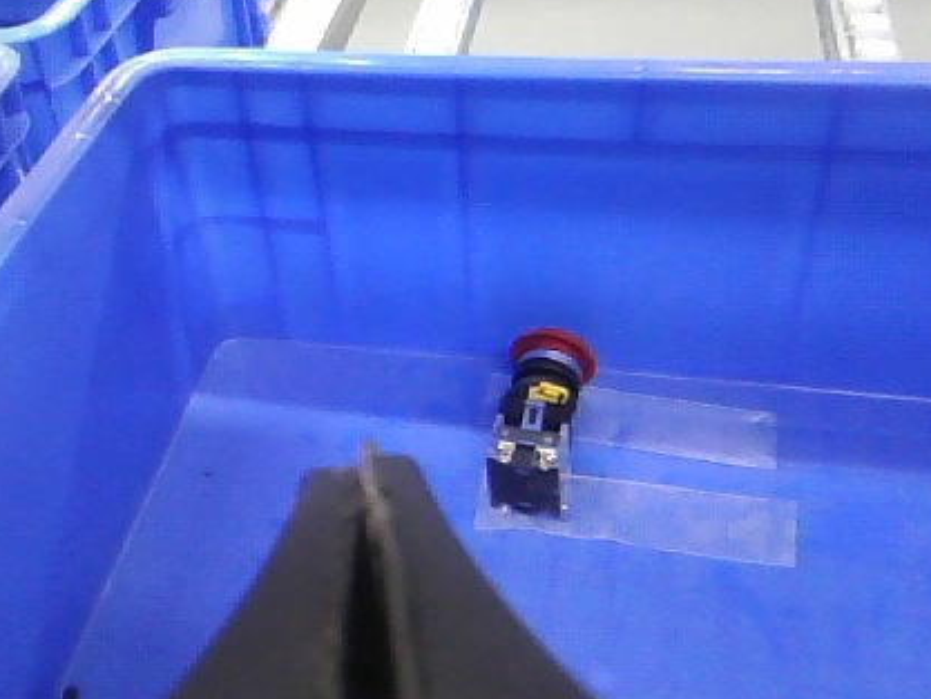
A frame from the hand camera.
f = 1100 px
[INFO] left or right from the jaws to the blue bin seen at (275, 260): left
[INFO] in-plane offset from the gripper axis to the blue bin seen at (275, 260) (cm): left: 4, then down: 12
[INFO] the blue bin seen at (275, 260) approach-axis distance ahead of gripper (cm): 38
